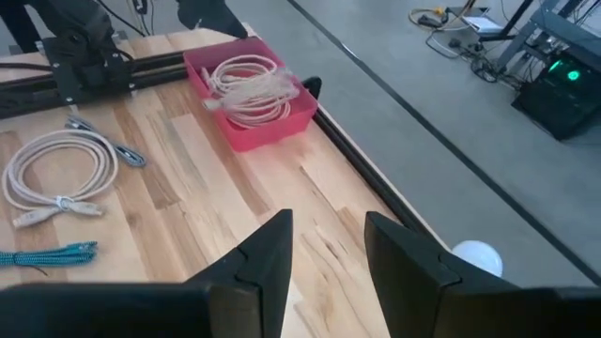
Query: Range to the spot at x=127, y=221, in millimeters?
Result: 467 millimeters
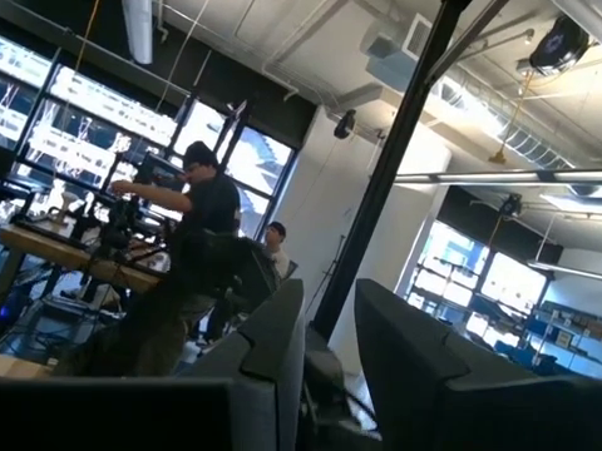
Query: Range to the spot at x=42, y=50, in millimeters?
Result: 4102 millimeters
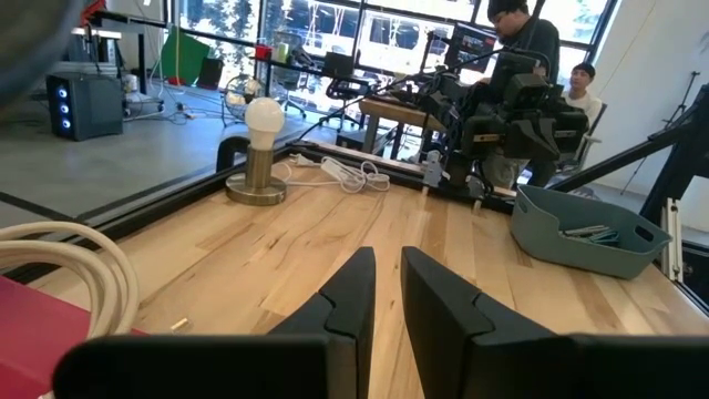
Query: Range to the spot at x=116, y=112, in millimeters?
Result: 3319 millimeters
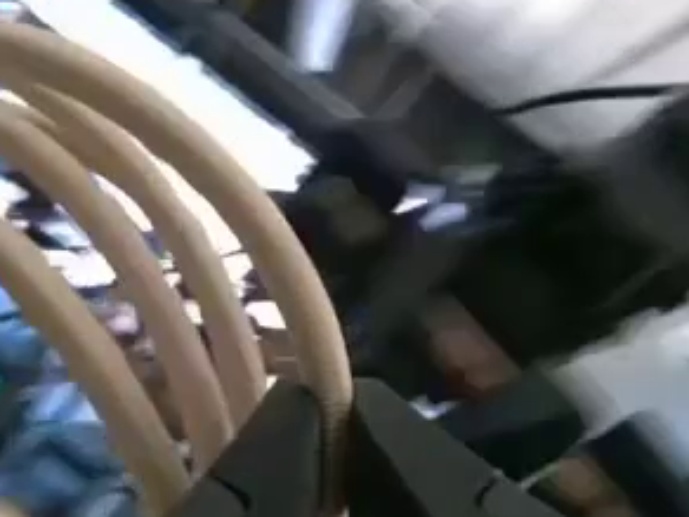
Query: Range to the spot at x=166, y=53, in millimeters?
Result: 4722 millimeters
